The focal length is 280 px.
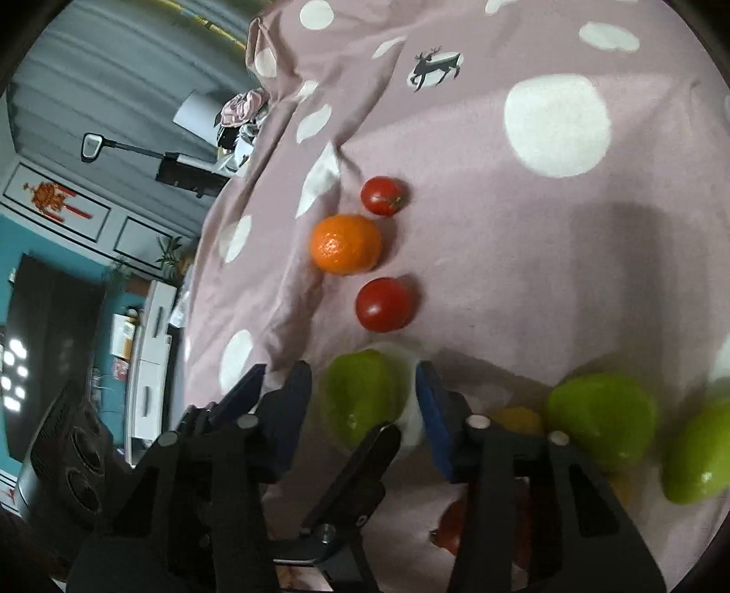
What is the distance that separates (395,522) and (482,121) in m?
0.231

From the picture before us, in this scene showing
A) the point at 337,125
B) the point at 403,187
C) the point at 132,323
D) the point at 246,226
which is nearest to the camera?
the point at 403,187

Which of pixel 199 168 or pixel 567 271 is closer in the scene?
pixel 567 271

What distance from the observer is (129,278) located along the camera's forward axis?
5.078ft

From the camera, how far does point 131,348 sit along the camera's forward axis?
1.463m

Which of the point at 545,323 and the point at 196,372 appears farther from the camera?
the point at 196,372

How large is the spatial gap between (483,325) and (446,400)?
0.049 meters

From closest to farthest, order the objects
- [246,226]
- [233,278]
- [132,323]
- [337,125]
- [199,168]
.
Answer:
[337,125] → [233,278] → [246,226] → [199,168] → [132,323]

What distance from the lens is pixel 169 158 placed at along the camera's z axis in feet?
3.055

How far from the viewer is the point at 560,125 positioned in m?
0.106

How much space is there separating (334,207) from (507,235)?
123 mm

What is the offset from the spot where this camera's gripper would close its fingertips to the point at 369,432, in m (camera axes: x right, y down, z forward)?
(0.000, 0.013, -0.035)

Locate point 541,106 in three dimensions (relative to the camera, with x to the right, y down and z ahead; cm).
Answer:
(9.9, -10.9, 10.8)

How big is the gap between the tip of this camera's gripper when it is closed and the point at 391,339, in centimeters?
3.0

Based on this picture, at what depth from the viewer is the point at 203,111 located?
0.763 metres

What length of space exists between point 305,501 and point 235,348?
0.561 feet

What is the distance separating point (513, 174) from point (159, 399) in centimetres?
224.1

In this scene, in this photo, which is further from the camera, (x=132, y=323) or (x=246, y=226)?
(x=132, y=323)

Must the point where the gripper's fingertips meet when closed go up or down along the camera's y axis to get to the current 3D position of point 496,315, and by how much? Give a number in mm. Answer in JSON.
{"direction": "up", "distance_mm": 28}

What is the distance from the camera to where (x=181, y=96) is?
0.788m

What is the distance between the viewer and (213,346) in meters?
0.296

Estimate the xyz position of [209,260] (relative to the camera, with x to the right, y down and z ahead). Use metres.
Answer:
(-0.240, -0.057, 0.375)

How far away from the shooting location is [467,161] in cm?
15.2

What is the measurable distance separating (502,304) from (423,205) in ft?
0.278

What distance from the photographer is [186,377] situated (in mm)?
338

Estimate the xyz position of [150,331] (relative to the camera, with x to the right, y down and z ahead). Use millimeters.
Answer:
(-1558, 241, 1560)

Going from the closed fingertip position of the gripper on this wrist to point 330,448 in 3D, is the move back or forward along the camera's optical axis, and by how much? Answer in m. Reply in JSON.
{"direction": "forward", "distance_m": 0.022}
